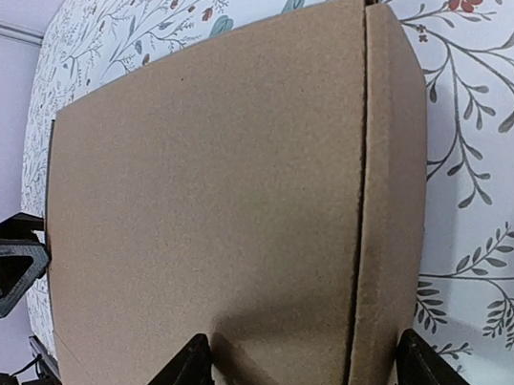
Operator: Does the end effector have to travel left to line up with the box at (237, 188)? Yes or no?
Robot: yes
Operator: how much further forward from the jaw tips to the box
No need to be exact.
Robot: 20 mm
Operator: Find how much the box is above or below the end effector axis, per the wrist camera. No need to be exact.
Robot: 47 mm up
